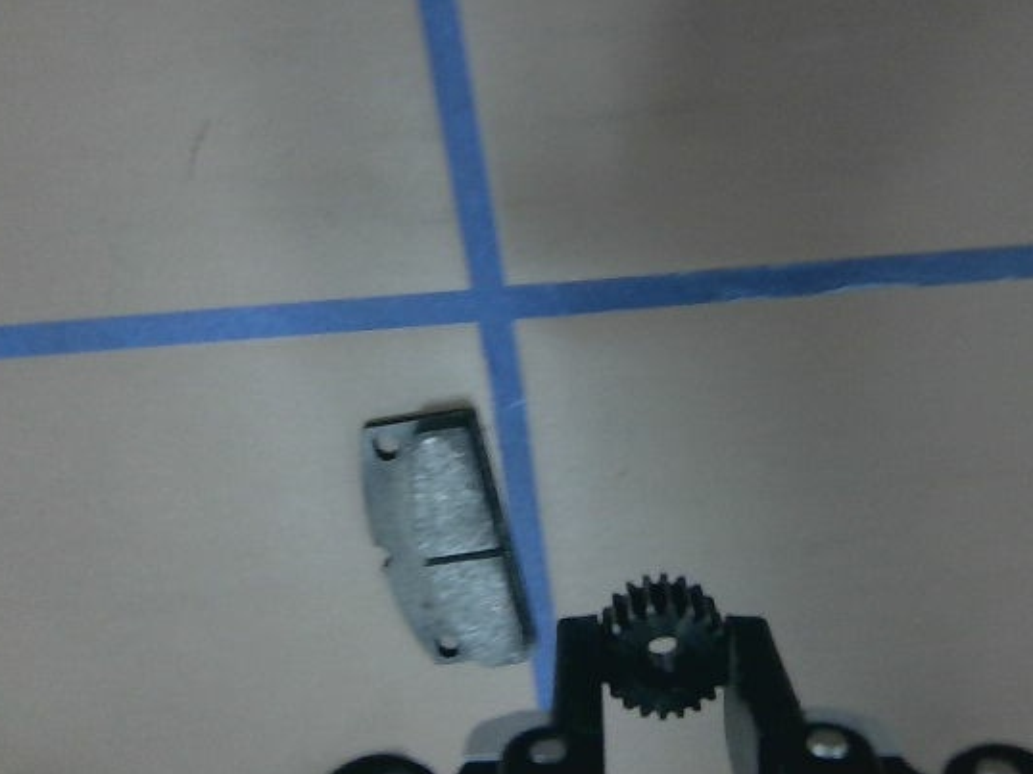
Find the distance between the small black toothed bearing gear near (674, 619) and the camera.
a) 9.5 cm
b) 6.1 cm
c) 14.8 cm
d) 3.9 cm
c
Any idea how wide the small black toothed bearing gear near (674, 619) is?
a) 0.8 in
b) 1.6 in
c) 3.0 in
a
